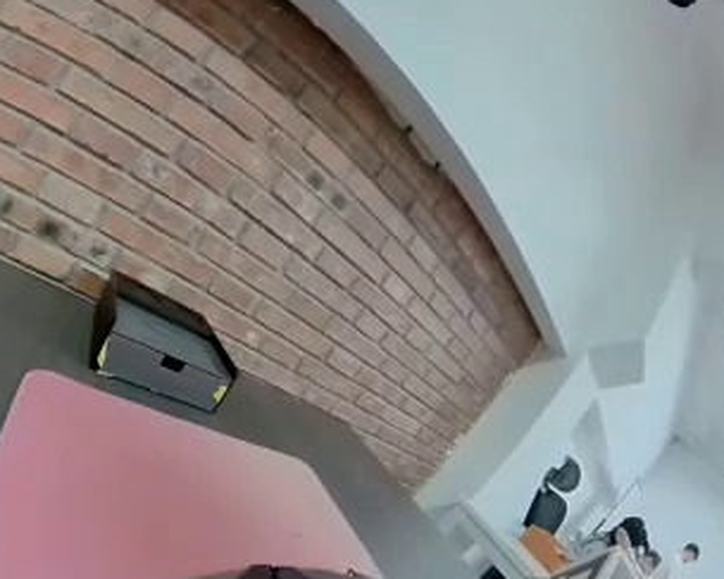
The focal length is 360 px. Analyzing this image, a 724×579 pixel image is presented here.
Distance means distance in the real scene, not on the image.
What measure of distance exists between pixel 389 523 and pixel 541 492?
1.569m

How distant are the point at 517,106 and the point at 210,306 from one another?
2.773ft

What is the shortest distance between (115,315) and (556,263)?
1174mm

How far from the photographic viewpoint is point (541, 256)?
3.518ft

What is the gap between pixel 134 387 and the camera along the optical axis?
39.4 cm

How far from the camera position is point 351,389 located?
99.1 centimetres

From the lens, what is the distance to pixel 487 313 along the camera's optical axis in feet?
4.042

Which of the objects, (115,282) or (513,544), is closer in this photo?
(115,282)

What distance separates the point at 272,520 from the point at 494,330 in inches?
43.63

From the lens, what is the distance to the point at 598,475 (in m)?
2.600

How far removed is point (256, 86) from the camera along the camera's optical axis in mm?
661

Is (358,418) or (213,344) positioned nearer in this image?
(213,344)

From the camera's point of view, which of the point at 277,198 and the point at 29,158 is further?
the point at 277,198

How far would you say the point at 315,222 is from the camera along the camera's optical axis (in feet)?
2.633

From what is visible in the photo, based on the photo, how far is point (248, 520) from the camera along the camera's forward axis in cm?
30.5

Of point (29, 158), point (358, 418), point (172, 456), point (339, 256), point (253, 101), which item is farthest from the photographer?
point (358, 418)

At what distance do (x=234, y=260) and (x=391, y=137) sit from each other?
455mm

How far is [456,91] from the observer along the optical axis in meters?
0.753

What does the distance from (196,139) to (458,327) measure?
0.901 m

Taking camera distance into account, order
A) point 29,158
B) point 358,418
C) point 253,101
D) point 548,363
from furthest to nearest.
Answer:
point 548,363, point 358,418, point 253,101, point 29,158

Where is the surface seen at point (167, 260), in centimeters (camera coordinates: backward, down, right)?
(-63.9, -7.1, -36.5)

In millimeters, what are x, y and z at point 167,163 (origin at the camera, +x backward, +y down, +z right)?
(-602, -247, -333)

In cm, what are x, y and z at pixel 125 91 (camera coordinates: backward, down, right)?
(-53.2, -37.0, -37.6)
